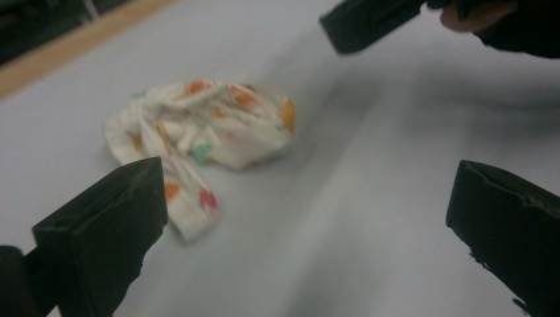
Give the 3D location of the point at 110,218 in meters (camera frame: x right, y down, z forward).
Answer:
(-0.036, 0.013, 0.061)

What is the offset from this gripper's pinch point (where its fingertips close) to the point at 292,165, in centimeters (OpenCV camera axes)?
(0.0, -0.1, 11.3)

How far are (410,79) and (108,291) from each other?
0.307 metres

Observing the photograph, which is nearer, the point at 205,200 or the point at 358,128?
the point at 205,200

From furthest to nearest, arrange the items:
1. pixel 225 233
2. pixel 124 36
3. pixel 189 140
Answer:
pixel 124 36 → pixel 189 140 → pixel 225 233

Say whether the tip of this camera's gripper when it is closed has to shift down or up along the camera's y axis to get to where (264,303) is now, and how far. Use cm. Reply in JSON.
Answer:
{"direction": "down", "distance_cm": 7.7}

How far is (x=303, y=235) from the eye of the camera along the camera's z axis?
19.0 cm

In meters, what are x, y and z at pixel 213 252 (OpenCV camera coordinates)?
(-0.042, 0.061, 0.183)

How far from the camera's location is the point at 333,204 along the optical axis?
8.05 inches

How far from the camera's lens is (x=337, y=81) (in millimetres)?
291

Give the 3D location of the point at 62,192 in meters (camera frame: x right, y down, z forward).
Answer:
(-0.161, 0.025, 0.211)

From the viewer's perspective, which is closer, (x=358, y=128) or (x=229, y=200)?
(x=229, y=200)

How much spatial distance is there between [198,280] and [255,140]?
0.319ft

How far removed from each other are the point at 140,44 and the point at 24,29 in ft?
5.784

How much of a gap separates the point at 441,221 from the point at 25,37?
2.053 metres

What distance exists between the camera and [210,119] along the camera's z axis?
0.703 ft

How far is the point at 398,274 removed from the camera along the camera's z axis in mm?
175

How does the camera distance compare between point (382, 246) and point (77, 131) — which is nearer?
point (382, 246)

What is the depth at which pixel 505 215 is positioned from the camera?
0.068m

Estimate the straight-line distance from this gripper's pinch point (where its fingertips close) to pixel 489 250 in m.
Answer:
0.061

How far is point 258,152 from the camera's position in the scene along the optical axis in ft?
0.691

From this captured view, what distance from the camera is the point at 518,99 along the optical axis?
274 millimetres

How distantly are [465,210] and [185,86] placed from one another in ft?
0.646

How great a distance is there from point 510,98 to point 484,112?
40 mm

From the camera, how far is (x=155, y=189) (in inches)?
3.08

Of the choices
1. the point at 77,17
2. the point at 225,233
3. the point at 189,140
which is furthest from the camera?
the point at 77,17

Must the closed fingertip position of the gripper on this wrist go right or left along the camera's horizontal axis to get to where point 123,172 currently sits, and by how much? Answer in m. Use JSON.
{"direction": "left", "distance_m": 0.051}
